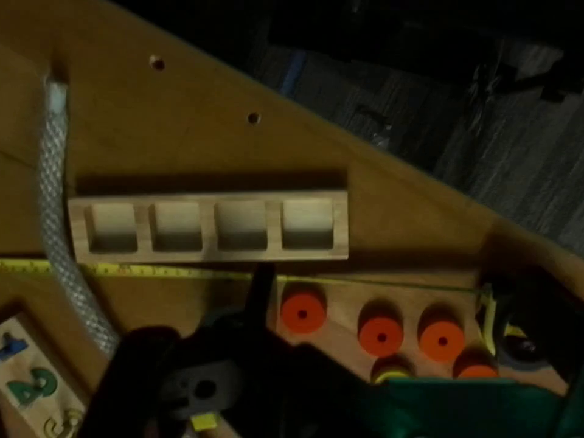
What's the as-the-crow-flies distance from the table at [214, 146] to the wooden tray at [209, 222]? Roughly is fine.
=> around 6 cm
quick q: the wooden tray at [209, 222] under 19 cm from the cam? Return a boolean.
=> false
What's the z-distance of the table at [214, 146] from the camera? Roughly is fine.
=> around 34 cm
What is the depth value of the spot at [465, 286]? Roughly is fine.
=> around 34 cm
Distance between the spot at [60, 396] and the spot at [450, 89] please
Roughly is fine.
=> around 107 cm
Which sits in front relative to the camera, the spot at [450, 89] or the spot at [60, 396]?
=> the spot at [60, 396]
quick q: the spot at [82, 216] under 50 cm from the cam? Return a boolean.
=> true
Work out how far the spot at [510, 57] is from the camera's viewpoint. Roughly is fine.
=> around 102 cm
